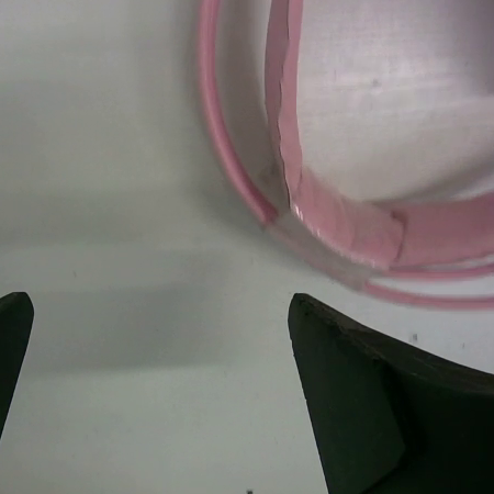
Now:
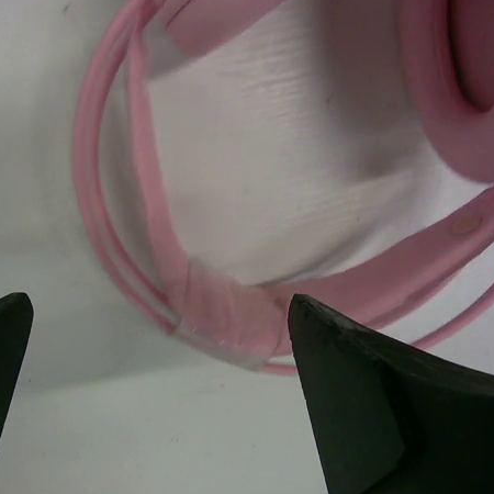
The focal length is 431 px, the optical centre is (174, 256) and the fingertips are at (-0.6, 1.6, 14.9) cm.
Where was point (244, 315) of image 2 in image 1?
[357, 222]
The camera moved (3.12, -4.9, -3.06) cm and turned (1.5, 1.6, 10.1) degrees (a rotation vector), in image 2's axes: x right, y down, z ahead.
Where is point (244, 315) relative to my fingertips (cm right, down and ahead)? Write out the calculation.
Match in image 1: (357, 222)
Lens distortion: small
With the camera's turn undone = (357, 222) rotated by (-1.5, -1.6, -10.1) degrees = (335, 204)
Parallax in y = 204 − 315 = -111 px
Pixels from centre = 204 − 256 = -52 px
Depth = (focal length × move down − pixels from centre × move ahead) ÷ parallax = (431 × (-4.9) − (-52) × (-3.06)) ÷ (-111) = (-2111.9 − 159.12) ÷ (-111) = -2271.02 ÷ (-111) = 20.5 cm
Right of the camera = (x − centre x) × depth ÷ focal length = (244 − 174) × 20.5 ÷ 431 = 3.3 cm
Down from the camera = (y − centre y) × depth ÷ focal length = (315 − 256) × 20.5 ÷ 431 = 2.8 cm
From the fingertips = (right, down, depth) − fingertips = (3.3, 2.8, 20.5) − (-0.6, 1.6, 14.9) = (3.9, 1.2, 5.6) cm
Would the fingertips close on that exact spot? no
